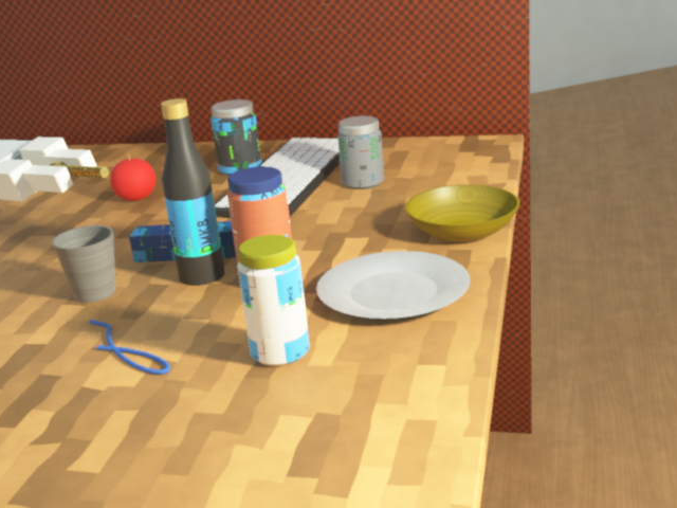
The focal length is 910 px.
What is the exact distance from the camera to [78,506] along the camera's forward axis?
774 mm

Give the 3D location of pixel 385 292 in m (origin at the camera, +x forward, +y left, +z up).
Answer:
(1.087, -0.056, -0.046)

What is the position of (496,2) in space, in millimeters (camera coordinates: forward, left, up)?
(1572, -271, 431)

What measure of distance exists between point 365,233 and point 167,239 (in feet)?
0.89

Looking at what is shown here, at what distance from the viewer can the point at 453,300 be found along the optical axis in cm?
103.0

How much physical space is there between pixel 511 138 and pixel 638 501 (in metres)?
0.71

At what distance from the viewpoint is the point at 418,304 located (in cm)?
105.2

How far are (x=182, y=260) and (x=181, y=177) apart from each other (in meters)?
0.11

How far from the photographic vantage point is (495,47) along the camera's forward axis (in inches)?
63.10

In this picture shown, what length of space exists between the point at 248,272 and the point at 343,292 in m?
0.20

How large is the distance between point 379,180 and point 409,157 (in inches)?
5.88

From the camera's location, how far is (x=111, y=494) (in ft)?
2.58

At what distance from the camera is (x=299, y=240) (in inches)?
49.92

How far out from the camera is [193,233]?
3.717 ft

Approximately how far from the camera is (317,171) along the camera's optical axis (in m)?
1.48

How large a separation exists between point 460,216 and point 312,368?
42.4 centimetres

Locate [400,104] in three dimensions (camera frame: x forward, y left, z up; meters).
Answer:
(1.682, -0.114, 0.275)

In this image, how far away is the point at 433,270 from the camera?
1.12 m
